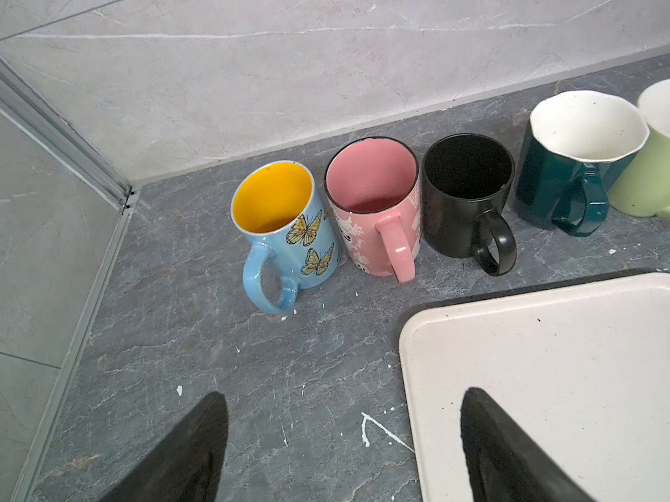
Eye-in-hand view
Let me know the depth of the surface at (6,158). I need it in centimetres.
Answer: Roughly 43.4 centimetres.
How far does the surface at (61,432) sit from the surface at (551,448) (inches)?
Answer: The distance is about 19.1 inches.
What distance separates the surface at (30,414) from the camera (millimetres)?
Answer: Estimated at 423 millimetres.
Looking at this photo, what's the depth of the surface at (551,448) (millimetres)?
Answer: Looks like 250 millimetres.
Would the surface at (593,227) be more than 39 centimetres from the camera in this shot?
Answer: no
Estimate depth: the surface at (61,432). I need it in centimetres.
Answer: It's roughly 36.6 centimetres from the lens.
